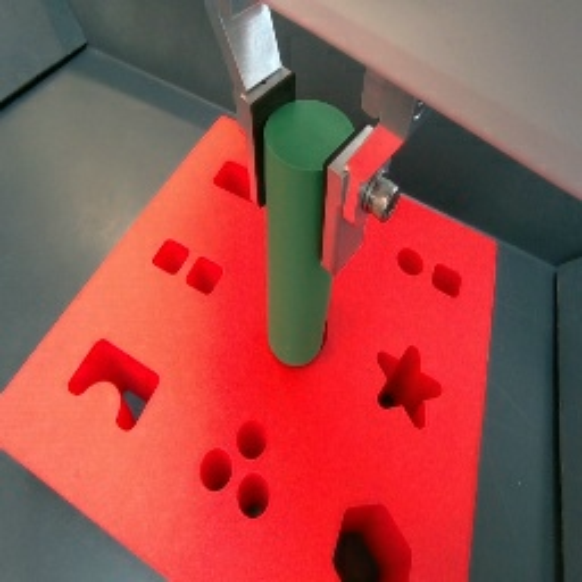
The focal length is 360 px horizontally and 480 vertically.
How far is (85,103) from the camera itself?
0.37 metres

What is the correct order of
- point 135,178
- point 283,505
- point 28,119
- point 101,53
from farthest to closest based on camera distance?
point 101,53 > point 28,119 > point 135,178 > point 283,505

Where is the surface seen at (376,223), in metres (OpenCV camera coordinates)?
(0.065, -0.035, 0.250)

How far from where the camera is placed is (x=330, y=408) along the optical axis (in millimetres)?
185

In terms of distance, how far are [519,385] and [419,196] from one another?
149 mm

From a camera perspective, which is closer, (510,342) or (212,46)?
(510,342)

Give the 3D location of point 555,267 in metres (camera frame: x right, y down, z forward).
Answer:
(0.242, -0.016, 0.313)

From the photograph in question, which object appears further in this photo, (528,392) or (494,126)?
(528,392)

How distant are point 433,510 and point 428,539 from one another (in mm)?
11

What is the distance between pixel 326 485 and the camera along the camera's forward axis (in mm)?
167

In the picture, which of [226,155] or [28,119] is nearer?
[226,155]

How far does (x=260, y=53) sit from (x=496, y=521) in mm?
234

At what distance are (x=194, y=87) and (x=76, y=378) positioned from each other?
0.28m

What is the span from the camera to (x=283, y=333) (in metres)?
0.17

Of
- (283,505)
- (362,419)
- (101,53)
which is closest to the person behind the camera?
(283,505)

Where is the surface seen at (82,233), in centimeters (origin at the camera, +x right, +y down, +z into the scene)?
(-16.6, -3.6, 29.1)

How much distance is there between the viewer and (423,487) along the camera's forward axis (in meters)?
0.17

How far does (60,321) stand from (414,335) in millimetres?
203

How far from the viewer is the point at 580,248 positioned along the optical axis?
297 millimetres

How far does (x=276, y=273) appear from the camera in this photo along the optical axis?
15.1 cm

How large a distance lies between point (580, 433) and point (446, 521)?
0.13 meters

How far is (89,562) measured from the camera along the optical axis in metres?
0.19

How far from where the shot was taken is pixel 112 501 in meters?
0.16
